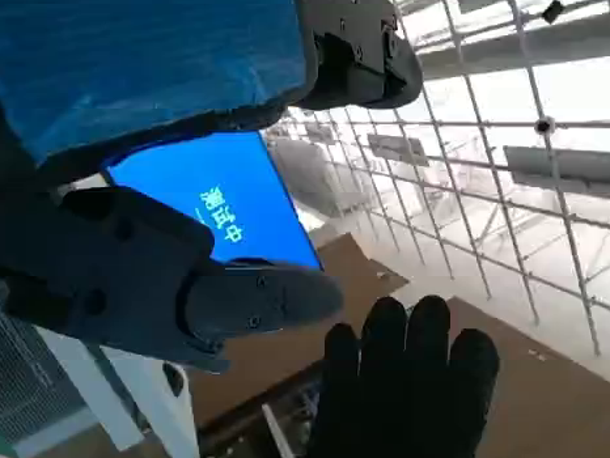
Camera-to-spot at pixel column 136, row 391 range, in centimetres? A rough figure will do. Leave out the unit. Answer: 116
Straight-line distance, the spot at pixel column 93, row 367 to the spot at pixel column 136, row 391, in centimetres? A rough figure will do. Leave out the unit. Answer: 11
From where this photo was taken, how far away is the spot at pixel column 142, row 365, in centimetres? A rough figure will do. Leave out the unit. Answer: 115
